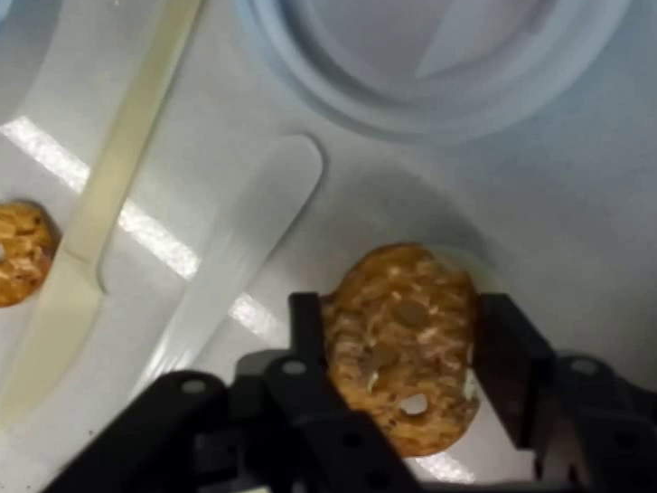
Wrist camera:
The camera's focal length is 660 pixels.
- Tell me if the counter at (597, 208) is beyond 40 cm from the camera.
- No.
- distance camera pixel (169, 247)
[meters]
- 0.187 m.
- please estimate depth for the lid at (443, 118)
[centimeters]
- 17.5 cm.
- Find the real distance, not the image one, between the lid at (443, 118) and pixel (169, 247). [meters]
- 0.083 m.
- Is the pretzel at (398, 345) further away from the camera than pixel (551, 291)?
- No.
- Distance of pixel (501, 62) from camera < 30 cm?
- Yes.
